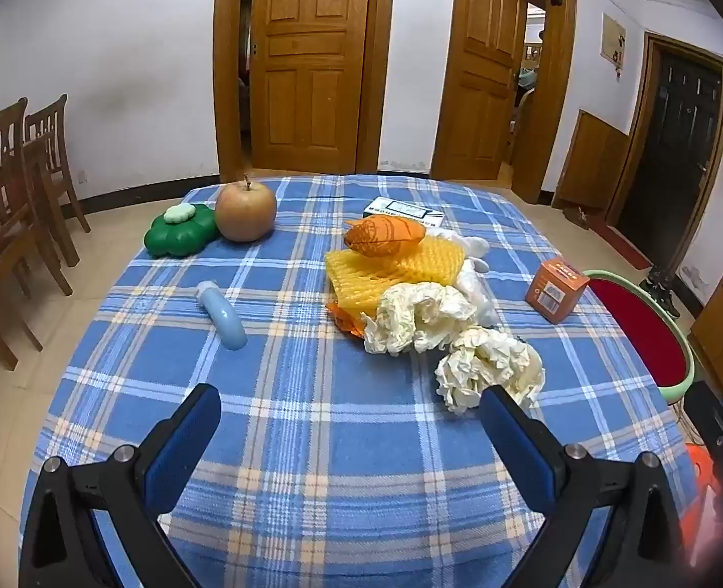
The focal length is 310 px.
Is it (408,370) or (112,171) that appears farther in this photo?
(112,171)

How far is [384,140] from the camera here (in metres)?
1.715

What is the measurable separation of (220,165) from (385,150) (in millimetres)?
1029

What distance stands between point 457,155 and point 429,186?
1.979m

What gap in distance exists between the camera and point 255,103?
177.7 cm

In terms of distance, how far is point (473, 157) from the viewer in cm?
219.8

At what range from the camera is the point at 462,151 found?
2.114 m

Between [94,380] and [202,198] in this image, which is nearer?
[94,380]

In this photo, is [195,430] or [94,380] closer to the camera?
[195,430]

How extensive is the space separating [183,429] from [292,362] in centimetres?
13.1

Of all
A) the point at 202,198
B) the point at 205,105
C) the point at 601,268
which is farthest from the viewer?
the point at 601,268

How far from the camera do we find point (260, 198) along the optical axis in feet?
0.959

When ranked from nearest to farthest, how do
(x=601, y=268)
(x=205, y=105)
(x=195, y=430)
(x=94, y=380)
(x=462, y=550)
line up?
(x=195, y=430) → (x=462, y=550) → (x=94, y=380) → (x=205, y=105) → (x=601, y=268)

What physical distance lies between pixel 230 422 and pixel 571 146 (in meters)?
2.688

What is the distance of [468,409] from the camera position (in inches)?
7.35

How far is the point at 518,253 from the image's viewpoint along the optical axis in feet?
1.160

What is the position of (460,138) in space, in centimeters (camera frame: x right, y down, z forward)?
(75.4, -117.0, 202.9)

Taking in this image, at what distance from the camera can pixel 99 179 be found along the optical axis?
144.4cm

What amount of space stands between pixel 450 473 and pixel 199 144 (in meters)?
1.983

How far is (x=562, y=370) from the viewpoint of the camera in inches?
8.46

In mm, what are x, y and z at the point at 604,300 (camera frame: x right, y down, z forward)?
(403, 9, 393)

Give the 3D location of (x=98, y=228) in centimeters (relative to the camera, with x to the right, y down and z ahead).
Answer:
(-168.2, -42.7, 141.0)

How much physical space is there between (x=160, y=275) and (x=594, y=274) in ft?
1.895
